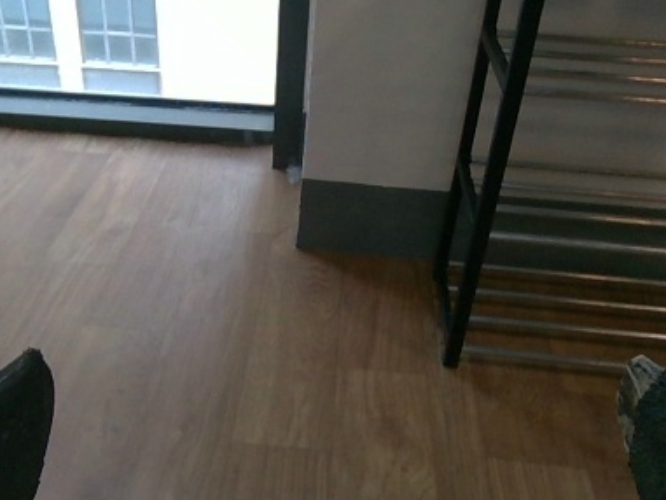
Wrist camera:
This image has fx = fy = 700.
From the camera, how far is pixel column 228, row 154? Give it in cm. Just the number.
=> 127
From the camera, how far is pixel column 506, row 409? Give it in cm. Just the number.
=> 78
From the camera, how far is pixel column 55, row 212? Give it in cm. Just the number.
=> 108
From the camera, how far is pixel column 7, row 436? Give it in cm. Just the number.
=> 8
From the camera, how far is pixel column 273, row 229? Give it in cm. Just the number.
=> 106
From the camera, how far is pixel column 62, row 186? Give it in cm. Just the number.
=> 115
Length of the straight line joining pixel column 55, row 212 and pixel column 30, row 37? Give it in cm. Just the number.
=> 54
